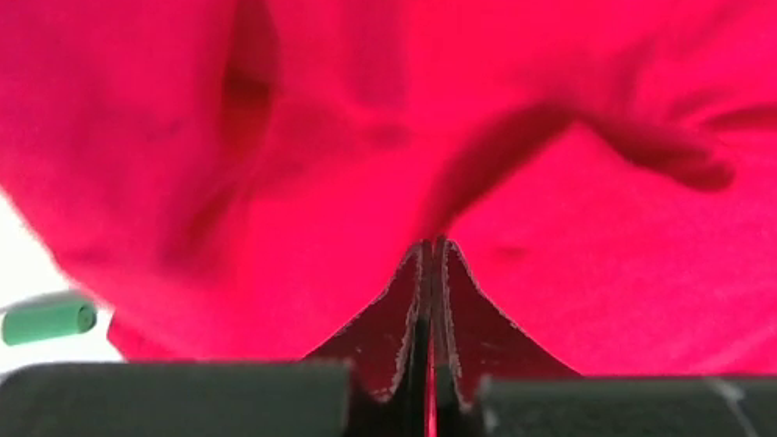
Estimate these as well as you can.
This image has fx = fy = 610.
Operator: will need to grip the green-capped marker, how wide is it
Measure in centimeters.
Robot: I'd put it at 1.5 centimetres.
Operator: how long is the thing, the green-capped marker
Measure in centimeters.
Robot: Around 3.2 centimetres, longest side.
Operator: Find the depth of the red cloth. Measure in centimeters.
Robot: Around 15.2 centimetres.
